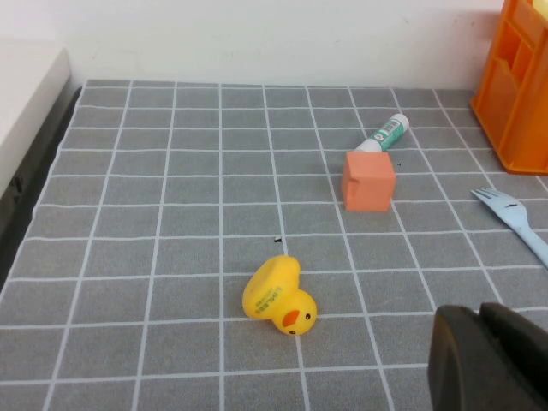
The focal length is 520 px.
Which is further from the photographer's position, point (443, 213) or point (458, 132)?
point (458, 132)

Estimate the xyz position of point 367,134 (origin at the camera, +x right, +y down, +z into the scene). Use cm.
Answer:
(10.0, -8.1, 53.7)

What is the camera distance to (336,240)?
1.357 ft

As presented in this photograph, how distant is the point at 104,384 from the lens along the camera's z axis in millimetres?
310

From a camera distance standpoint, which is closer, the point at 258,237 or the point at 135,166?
the point at 258,237

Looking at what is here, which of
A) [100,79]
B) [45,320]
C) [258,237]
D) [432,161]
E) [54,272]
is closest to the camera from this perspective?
[45,320]

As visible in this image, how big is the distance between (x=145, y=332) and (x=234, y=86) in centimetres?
35.3

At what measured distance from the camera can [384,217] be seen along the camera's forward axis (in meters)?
0.438

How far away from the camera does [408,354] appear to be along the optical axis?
0.335 meters

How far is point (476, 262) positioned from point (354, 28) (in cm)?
30.8

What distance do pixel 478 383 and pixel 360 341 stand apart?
269mm

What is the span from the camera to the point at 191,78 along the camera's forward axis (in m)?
0.608

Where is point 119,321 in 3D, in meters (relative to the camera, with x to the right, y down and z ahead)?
(-0.100, 0.072, 0.345)

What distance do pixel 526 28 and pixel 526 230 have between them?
0.184 metres

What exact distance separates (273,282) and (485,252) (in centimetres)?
18.7

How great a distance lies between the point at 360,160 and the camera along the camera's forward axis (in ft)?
1.434

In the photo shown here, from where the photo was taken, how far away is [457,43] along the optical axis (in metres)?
0.593

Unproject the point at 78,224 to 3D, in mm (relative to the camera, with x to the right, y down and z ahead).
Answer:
(-153, 9, 413)

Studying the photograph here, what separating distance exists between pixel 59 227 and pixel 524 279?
359 mm

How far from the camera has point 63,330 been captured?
33.8 cm

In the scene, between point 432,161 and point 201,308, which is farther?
point 432,161

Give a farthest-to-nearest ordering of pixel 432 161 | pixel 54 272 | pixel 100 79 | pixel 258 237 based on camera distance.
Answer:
pixel 100 79, pixel 432 161, pixel 258 237, pixel 54 272

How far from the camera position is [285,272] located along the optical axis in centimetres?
33.5
